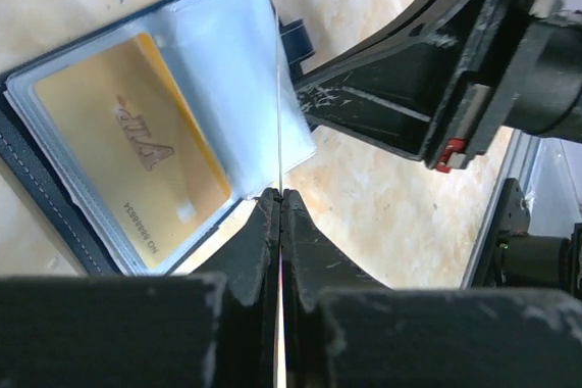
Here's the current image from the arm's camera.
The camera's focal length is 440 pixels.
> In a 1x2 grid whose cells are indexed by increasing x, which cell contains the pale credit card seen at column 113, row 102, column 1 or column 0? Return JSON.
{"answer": "column 0"}
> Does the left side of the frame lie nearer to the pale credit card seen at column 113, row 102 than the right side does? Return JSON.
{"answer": "yes"}
